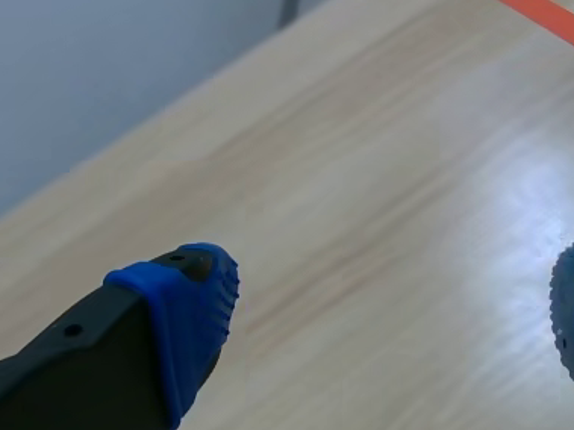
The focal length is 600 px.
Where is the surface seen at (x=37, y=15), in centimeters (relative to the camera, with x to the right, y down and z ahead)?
(-33.8, -27.1, 85.9)

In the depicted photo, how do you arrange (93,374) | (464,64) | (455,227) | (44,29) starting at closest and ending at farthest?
(93,374), (455,227), (464,64), (44,29)

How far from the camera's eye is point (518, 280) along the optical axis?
0.917 feet

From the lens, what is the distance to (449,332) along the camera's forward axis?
10.96 inches

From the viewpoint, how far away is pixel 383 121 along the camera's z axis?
37.4 cm

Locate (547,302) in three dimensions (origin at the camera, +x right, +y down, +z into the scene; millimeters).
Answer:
(122, 41, 267)

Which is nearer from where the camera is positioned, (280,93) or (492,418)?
(492,418)

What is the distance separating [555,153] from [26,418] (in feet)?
0.985

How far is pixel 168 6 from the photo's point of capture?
1.098 metres

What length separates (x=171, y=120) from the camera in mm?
462

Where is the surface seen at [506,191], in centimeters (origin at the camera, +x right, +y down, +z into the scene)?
(11.7, -1.3, 31.0)

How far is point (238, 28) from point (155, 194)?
982 millimetres

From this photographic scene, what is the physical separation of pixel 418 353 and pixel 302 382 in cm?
6.0

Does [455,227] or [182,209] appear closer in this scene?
[455,227]

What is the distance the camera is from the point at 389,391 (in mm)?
274

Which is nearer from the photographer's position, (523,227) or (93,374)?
(93,374)

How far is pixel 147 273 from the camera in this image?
0.107 meters

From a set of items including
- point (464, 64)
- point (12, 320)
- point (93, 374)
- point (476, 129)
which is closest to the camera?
point (93, 374)

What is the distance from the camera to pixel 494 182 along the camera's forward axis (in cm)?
31.6

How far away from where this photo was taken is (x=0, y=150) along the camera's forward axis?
32.40 inches

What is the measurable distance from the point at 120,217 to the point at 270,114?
0.125 meters

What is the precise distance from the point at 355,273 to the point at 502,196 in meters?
0.089

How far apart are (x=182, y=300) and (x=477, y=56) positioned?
322 millimetres
